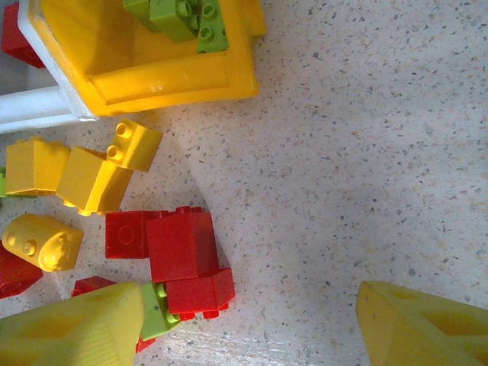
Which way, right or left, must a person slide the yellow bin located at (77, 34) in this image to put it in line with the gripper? right
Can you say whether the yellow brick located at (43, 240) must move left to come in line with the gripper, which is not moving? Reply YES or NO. NO
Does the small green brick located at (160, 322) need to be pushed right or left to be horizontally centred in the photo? right
